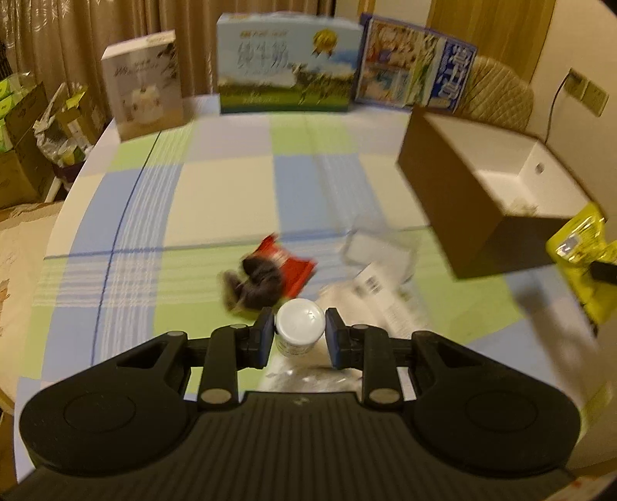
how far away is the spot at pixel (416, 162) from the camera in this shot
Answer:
39.8 centimetres
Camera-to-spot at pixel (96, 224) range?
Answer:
32.9 centimetres
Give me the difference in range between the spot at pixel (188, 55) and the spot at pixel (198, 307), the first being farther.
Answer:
85.4 centimetres
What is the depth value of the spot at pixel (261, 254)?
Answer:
27.7 centimetres
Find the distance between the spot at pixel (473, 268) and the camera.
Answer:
30.4 centimetres
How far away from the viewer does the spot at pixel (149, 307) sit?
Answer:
26.8 centimetres
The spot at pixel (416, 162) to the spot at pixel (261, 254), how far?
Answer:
27.9 centimetres
